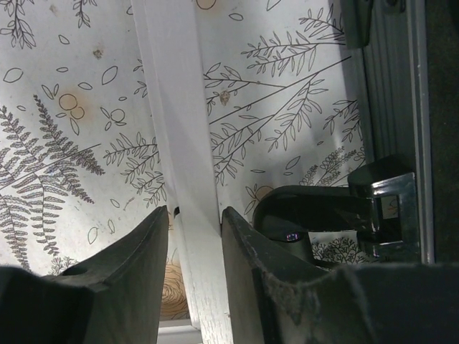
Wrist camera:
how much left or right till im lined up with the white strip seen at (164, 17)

Best guess: 0.5 inches left.

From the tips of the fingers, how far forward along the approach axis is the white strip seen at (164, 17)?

The white strip seen at (164, 17) is 2.0 inches ahead.

